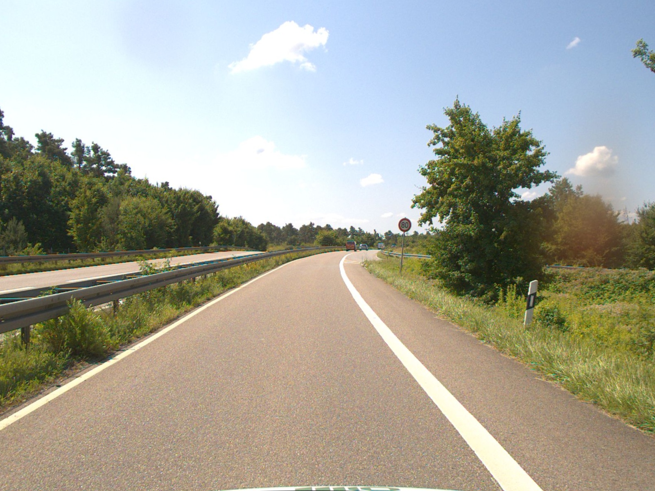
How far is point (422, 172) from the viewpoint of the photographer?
23.6 m

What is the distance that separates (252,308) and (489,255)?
28.7 ft

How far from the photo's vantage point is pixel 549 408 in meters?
6.31

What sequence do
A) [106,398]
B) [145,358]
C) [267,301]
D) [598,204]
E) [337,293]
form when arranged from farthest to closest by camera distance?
[598,204] → [337,293] → [267,301] → [145,358] → [106,398]

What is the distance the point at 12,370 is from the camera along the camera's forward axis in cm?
693

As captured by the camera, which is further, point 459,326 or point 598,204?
point 598,204

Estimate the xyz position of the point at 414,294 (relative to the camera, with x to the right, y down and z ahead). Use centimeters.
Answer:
(252, 136, 1932)

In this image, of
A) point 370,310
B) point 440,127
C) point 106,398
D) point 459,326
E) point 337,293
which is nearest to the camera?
point 106,398

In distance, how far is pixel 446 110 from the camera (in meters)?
21.8

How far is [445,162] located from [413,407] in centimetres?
1835

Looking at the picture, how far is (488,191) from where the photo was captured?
20.2 metres

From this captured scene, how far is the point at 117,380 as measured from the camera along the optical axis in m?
7.12

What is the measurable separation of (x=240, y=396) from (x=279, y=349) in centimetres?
283

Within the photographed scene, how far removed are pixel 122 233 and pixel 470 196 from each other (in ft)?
167

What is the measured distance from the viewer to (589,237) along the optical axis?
61.6 metres

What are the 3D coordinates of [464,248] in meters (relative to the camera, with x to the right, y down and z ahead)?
(4.38, 0.10, 21.26)

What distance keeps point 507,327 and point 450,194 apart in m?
11.9

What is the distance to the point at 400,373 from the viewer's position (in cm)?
785

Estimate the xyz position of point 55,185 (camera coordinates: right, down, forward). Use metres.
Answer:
(-28.31, -5.96, 68.03)

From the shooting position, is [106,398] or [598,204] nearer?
[106,398]

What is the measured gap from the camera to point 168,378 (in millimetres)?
7319

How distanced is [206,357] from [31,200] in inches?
2492
